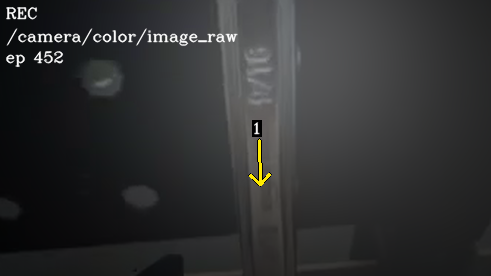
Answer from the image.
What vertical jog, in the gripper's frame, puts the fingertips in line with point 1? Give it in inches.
Up: 1.0 in.

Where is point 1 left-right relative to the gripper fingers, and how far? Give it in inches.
Left: 0.2 in.

